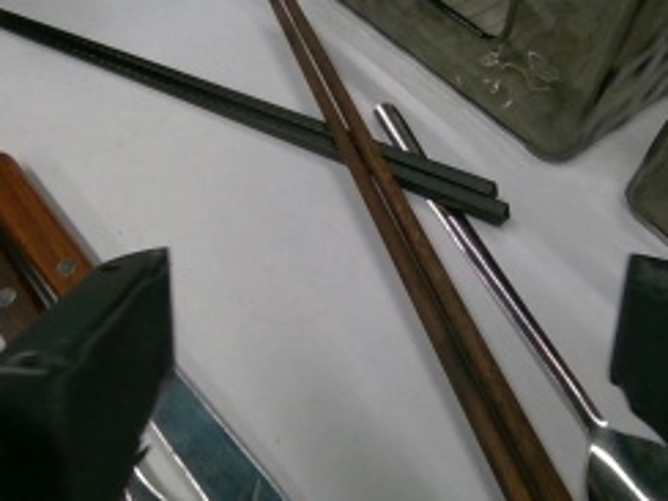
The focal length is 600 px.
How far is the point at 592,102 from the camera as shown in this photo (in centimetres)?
18.7

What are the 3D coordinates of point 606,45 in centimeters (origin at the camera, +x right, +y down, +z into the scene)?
(7.8, -5.9, 16.9)

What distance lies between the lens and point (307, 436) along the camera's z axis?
159 mm

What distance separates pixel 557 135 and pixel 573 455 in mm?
103

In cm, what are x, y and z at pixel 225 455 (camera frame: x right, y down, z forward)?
(-2.8, 5.3, 15.5)

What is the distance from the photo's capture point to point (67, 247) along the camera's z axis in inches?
7.22

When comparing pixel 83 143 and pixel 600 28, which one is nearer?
pixel 600 28

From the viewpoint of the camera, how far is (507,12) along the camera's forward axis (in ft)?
0.649

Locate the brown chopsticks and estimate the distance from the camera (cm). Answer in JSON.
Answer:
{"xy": [412, 266], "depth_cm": 17.8}

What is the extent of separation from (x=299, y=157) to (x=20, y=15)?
15.4cm

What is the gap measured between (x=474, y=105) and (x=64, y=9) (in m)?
0.193

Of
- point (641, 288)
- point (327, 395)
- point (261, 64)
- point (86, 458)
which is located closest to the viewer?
point (86, 458)

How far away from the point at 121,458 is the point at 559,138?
17.3 centimetres

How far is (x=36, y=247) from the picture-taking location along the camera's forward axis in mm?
183

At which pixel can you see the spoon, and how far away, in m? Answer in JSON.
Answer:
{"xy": [521, 318], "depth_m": 0.175}

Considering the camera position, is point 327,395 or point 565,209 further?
point 565,209

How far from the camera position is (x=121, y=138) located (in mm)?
223

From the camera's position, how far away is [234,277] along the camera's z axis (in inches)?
7.38

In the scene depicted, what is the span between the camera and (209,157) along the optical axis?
0.216 meters
